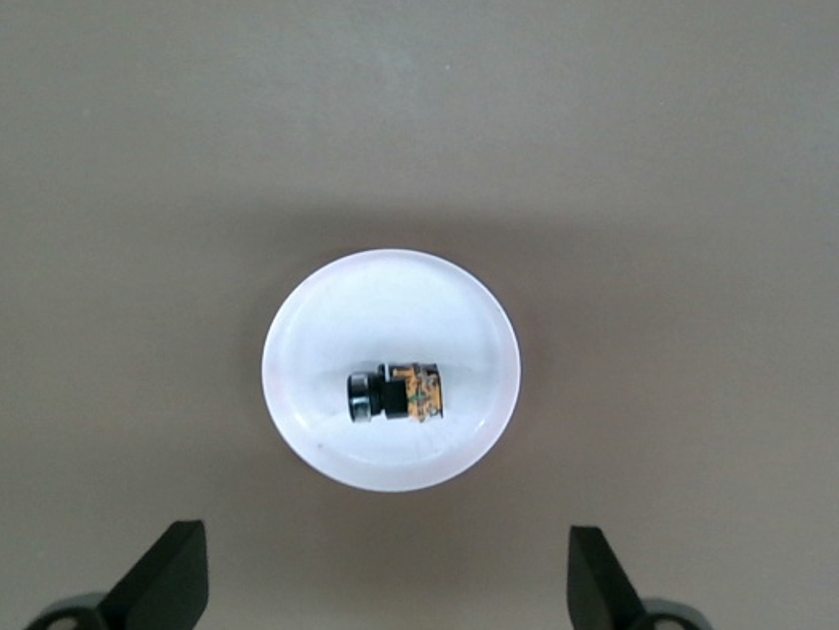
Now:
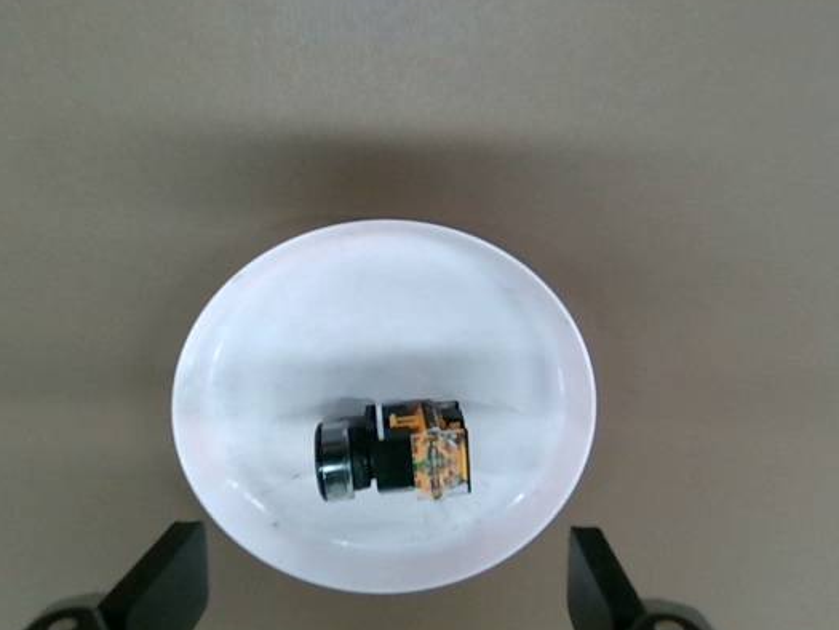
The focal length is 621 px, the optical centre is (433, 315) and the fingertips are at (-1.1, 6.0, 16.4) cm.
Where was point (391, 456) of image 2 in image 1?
[393, 392]
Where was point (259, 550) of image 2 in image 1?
[311, 461]
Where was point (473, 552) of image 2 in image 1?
[447, 466]
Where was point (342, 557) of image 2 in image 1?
[363, 468]
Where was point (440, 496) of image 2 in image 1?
[423, 420]
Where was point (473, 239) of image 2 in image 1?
[445, 262]
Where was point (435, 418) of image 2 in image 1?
[421, 370]
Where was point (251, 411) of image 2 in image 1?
[308, 369]
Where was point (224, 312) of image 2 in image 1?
[294, 305]
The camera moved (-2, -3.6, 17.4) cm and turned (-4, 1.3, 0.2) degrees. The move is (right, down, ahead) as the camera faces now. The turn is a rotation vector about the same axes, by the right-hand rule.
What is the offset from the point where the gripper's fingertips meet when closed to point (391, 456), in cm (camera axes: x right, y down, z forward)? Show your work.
Same point in image 1: (393, 392)
Lens distortion: small
With the camera's turn undone = (393, 392) rotated by (4, -1.3, -0.2) degrees = (379, 349)
Parallax in y = 349 − 456 = -107 px
Pixels from centre = 349 − 315 = 34 px
Depth = (focal length × move down − pixels from centre × move ahead) ÷ parallax = (621 × (-3.6) − 34 × 17.4) ÷ (-107) = (-2235.6 − 591.6) ÷ (-107) = -2827.2 ÷ (-107) = 26.4 cm
Right of the camera = (x − centre x) × depth ÷ focal length = (391 − 433) × 26.4 ÷ 621 = -1.8 cm
Down from the camera = (y − centre y) × depth ÷ focal length = (456 − 315) × 26.4 ÷ 621 = 6.0 cm
Offset = (right, down, depth) − fingertips = (-1.8, 6.0, 26.4) − (-1.1, 6.0, 16.4) = (-0.7, 0.0, 10.0) cm
Is that point where the fingertips would close? no
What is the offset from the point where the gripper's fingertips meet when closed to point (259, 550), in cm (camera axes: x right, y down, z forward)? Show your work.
Same point in image 1: (311, 461)
Lens distortion: small
With the camera's turn undone = (311, 461) rotated by (4, -1.3, -0.2) degrees = (299, 417)
Parallax in y = 417 − 550 = -133 px
Pixels from centre = 417 − 315 = 102 px
Depth = (focal length × move down − pixels from centre × move ahead) ÷ parallax = (621 × (-3.6) − 102 × 17.4) ÷ (-133) = (-2235.6 − 1774.8) ÷ (-133) = -4010.4 ÷ (-133) = 30.2 cm
Right of the camera = (x − centre x) × depth ÷ focal length = (259 − 433) × 30.2 ÷ 621 = -8.5 cm
Down from the camera = (y − centre y) × depth ÷ focal length = (550 − 315) × 30.2 ÷ 621 = 11.4 cm
Offset = (right, down, depth) − fingertips = (-8.5, 11.4, 30.2) − (-1.1, 6.0, 16.4) = (-7.4, 5.4, 13.8) cm
Is that point where the fingertips would close? no
